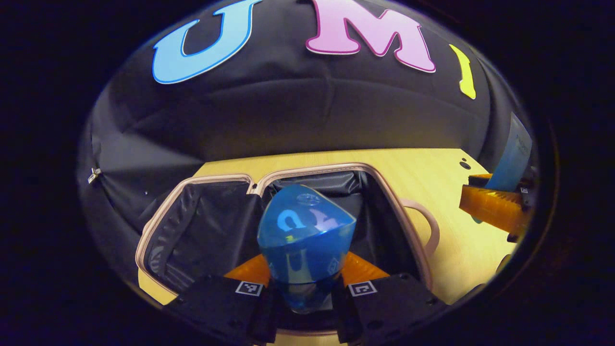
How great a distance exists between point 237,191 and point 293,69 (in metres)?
0.31

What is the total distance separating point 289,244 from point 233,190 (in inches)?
10.55

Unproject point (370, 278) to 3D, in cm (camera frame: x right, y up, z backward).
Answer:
(3.7, -7.3, -7.1)

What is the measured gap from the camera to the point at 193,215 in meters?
0.23

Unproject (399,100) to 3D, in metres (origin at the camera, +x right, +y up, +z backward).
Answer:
(0.231, 0.225, -0.313)

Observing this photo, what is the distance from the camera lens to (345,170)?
0.30m

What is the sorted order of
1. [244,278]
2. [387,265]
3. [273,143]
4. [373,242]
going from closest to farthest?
[244,278] < [387,265] < [373,242] < [273,143]

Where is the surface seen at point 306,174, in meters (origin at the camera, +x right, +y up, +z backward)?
(-0.009, 0.003, -0.304)

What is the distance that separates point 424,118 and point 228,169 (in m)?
0.67

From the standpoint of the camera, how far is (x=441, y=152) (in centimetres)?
44.1

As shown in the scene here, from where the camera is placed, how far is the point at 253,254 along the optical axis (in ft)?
0.57

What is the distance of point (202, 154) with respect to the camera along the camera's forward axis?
478 mm

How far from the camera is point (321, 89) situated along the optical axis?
0.30 metres

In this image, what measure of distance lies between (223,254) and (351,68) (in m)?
0.45

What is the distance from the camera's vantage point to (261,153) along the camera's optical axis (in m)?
0.49

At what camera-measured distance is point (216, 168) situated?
491 millimetres

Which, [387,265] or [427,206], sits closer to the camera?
[387,265]

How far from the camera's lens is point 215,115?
0.33 m

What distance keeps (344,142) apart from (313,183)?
220 mm

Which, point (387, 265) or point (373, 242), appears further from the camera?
point (373, 242)

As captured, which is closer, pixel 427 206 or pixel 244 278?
pixel 244 278

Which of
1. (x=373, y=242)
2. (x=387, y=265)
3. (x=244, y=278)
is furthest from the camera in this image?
(x=373, y=242)

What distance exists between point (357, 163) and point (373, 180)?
2.06 inches
